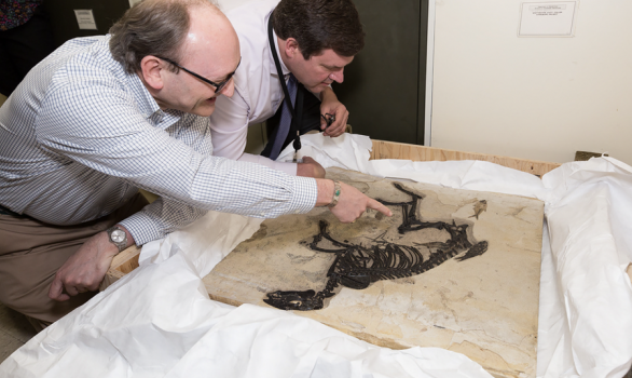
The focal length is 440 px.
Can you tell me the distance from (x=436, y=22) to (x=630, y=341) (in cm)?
140

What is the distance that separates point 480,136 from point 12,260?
186cm

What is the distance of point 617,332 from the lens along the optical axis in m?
0.89

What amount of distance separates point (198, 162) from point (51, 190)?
21.3 inches

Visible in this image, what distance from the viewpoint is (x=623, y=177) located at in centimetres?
134

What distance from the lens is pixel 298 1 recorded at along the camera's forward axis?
1.46 m

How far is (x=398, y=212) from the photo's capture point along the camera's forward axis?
5.16 feet

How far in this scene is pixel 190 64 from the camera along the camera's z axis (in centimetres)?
105

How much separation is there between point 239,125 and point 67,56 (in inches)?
22.4

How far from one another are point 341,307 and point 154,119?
0.70 m

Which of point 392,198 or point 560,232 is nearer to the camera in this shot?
point 560,232

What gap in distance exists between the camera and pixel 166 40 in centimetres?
102

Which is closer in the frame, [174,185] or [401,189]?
[174,185]

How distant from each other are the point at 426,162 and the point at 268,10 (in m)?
0.86

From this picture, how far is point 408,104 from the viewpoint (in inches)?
81.7

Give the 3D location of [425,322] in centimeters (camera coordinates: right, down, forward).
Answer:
(27, 32, 108)

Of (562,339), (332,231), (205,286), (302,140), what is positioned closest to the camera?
(562,339)

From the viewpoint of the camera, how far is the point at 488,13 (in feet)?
5.65

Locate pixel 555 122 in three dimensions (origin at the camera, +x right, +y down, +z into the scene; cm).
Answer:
(99, -27, 180)

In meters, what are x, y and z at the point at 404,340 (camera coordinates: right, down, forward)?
(0.21, 0.35, 1.02)

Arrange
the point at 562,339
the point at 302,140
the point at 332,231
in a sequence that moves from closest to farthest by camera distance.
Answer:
the point at 562,339 → the point at 332,231 → the point at 302,140

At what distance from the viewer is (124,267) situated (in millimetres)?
1320
